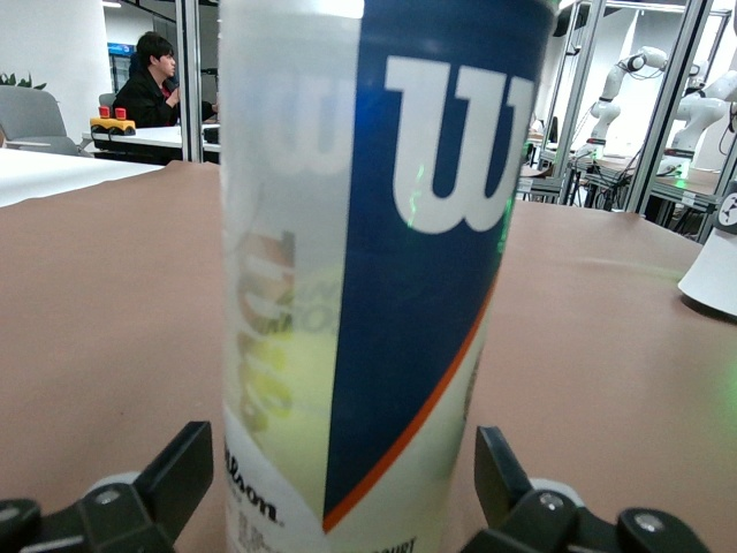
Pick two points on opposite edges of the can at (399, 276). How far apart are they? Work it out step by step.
Actual size ~ 6.1 cm
Endpoints: (226, 276), (494, 276)
Size in the image = 494 - 226 = 268 px
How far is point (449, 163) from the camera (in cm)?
8.3
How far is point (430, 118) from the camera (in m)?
0.078
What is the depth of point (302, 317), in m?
0.093
